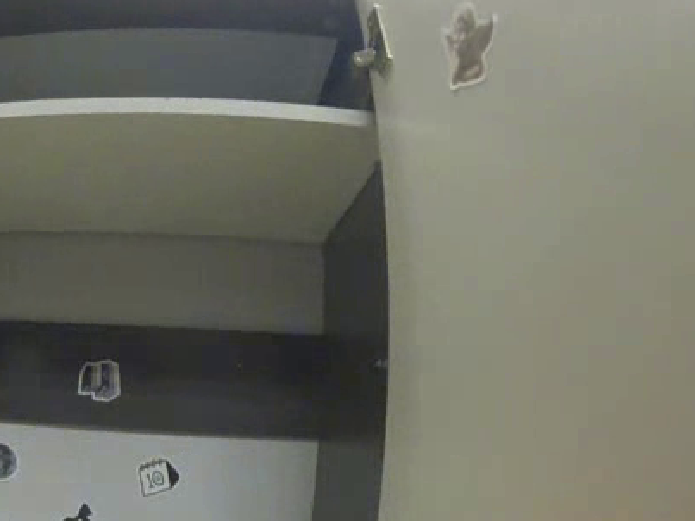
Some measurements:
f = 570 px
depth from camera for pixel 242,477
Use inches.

It's 20.2 inches away.

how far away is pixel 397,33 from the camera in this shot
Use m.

The depth is 0.324 meters.

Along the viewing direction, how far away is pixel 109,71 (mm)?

Somewhere near 486 millimeters.

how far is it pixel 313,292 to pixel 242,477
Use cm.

~23.5 centimeters

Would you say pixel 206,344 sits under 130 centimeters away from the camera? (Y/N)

Y.

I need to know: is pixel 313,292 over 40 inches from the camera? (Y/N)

N.

